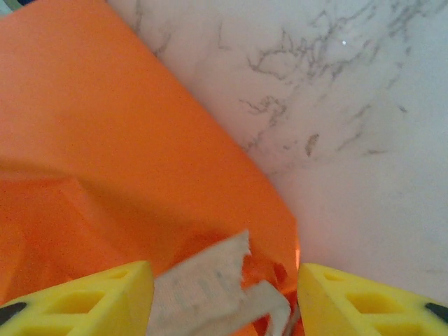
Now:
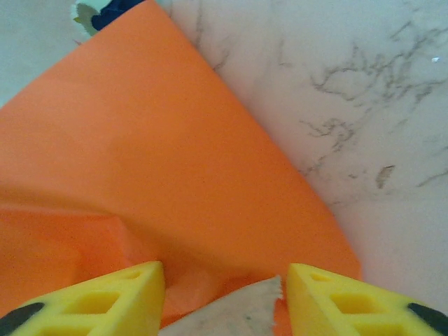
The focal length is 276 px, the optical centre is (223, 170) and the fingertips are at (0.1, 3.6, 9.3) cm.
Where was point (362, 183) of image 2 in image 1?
[295, 153]
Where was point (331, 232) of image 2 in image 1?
[272, 198]
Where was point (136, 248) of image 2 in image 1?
[96, 209]
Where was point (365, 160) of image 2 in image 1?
[296, 132]
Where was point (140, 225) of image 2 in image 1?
[98, 187]
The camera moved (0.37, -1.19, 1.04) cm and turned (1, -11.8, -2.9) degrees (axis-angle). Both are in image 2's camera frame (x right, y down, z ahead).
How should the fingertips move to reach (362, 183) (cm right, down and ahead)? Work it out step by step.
In image 1: (295, 153)
Lens distortion: small
With the camera's turn undone = (295, 153) rotated by (-1, 11.8, 2.9) degrees = (361, 162)
Shift in y = 162 − 183 = -21 px
Pixels from centre = 162 − 170 = -8 px
Depth = (focal length × move down − pixels from centre × move ahead) / shift = (276 × (-1.19) − (-8) × 1.04) / (-21) = (-328.44 − (-8.32)) / (-21) = -320.12 / (-21) = 15.2 cm
Right of the camera = (x − centre x) × depth / focal length = (362 − 223) × 15.2 / 276 = 7.7 cm
Down from the camera = (y − centre y) × depth / focal length = (183 − 170) × 15.2 / 276 = 0.7 cm
Offset = (right, down, depth) − fingertips = (7.7, 0.7, 15.2) − (0.1, 3.6, 9.3) = (7.6, -2.9, 5.9) cm
Between the fingers? no
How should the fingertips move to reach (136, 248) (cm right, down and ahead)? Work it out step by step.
In image 1: (96, 209)
Lens distortion: small
With the camera's turn undone = (96, 209) rotated by (-1, 11.8, 2.9) degrees = (158, 206)
Shift in y = 206 − 248 = -42 px
Pixels from centre = 206 − 170 = 36 px
Depth = (focal length × move down − pixels from centre × move ahead) / shift = (276 × (-1.19) − 36 × 1.04) / (-42) = (-328.44 − 37.44) / (-42) = -365.88 / (-42) = 8.7 cm
Right of the camera = (x − centre x) × depth / focal length = (136 − 223) × 8.7 / 276 = -2.7 cm
Down from the camera = (y − centre y) × depth / focal length = (248 − 170) × 8.7 / 276 = 2.5 cm
Offset = (right, down, depth) − fingertips = (-2.7, 2.5, 8.7) − (0.1, 3.6, 9.3) = (-2.8, -1.1, -0.6) cm
Between the fingers? maybe
